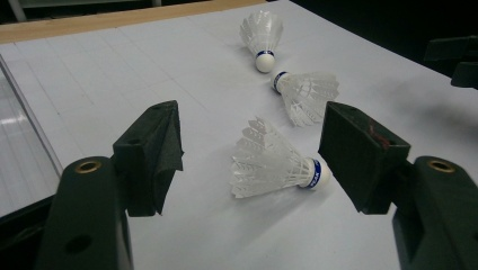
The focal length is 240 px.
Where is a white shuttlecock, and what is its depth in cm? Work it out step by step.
Pixel: (260, 27)
Edge pixels: (241, 36), (276, 44)
Span in pixels = sqrt((276 - 241)^2 + (44 - 36)^2) = 36 px
Actual span ≈ 5.4 cm
Distance from the camera = focal length * actual span / span in pixels = 240 * 5.4 / 36 = 36.0 cm
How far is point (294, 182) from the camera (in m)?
0.191
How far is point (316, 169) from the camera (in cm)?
19.5
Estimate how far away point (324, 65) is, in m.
0.388
